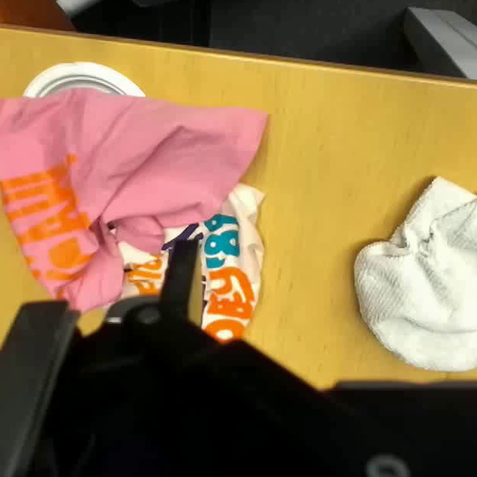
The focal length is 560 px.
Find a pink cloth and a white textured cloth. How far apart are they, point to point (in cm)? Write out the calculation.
Pink cloth: at (179, 146), depth ≈ 60.6 cm
White textured cloth: at (449, 293), depth ≈ 59.9 cm
Offset in the image plane ≈ 32.7 cm
Depth offset = 60.6 − 59.9 = 0.7 cm
Straight-line distance = √(offset in the image plane² + depth offset²) = √(32.7² + 0.7²) = 32.7 cm
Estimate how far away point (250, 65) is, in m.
0.589
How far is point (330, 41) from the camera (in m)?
1.500
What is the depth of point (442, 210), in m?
0.585
